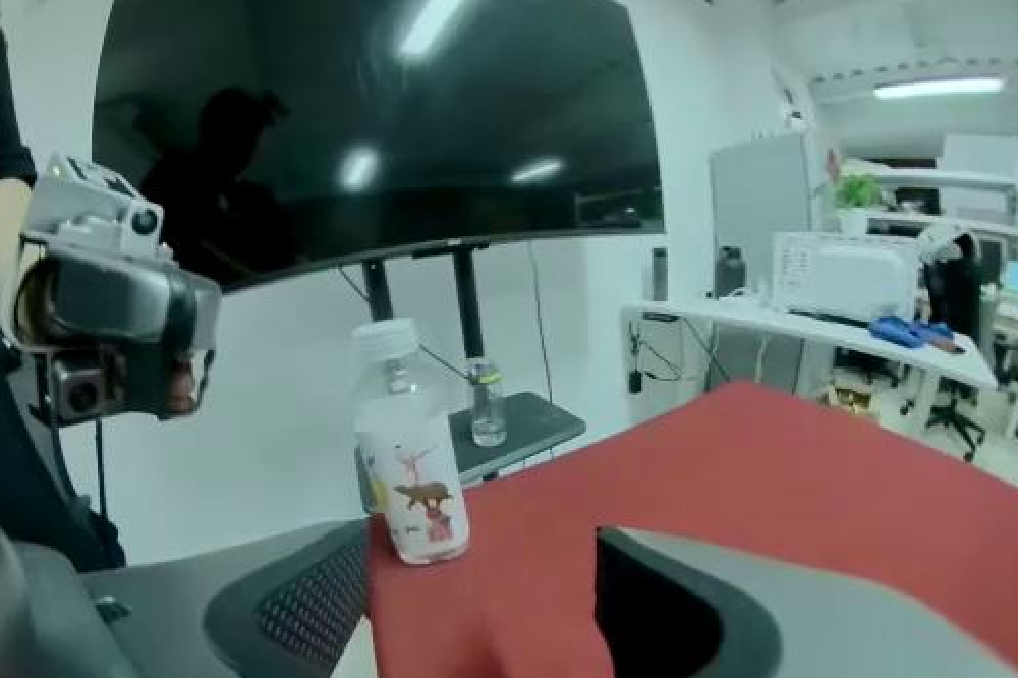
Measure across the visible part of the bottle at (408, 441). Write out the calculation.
Physical size ≈ 6.4 cm
Edge pixels: (361, 451), (449, 433)
Size in the image = √((449 − 361)² + (451 − 433)²) = 90 px
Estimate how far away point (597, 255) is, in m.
1.11
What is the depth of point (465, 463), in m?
0.58
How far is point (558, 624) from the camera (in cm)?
17.3
